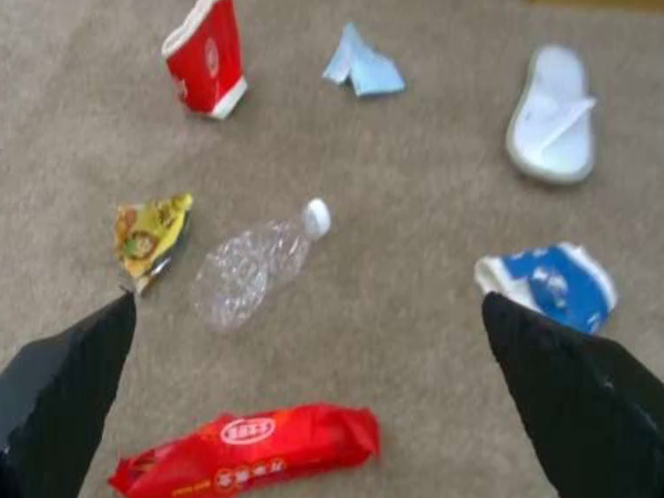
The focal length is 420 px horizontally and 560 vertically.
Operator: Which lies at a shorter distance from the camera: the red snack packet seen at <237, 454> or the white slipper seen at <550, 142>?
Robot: The red snack packet
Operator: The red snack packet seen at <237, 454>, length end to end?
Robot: 21.6 cm
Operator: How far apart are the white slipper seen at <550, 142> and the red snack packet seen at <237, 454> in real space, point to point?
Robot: 48.9 cm
